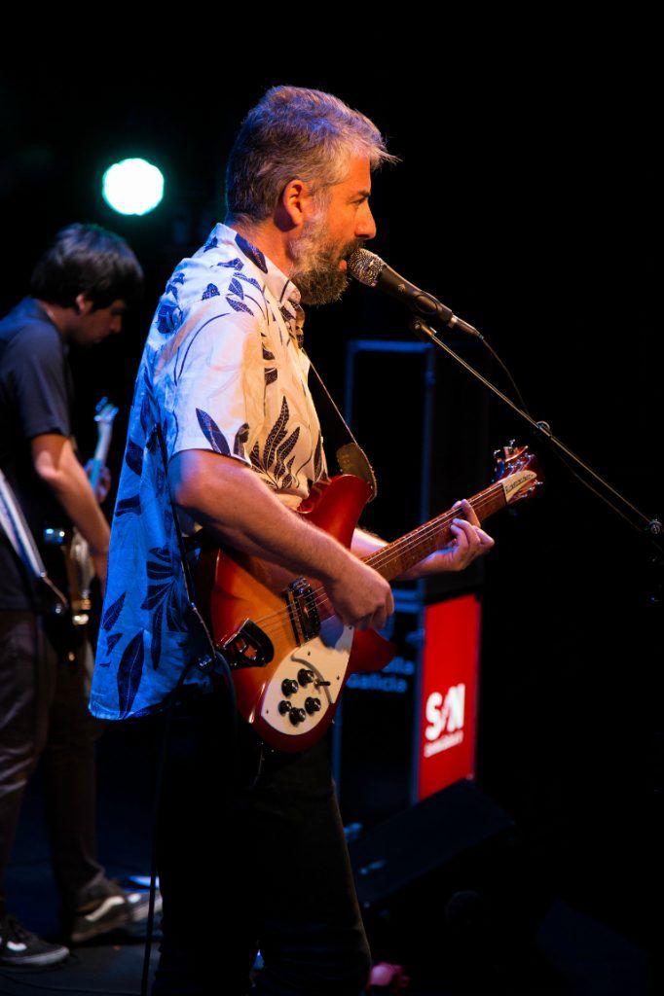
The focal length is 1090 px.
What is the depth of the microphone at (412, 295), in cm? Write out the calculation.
Opposite edges: (356, 249), (480, 338)
Physical size across the line of sight: about 32.1 cm
Size in pixels = sqrt((480 - 356)^2 + (338 - 249)^2) = 153 px
Distance from the camera = focal length * physical size / size in pixels = 1090 * 32.1 / 153 = 228.7 cm
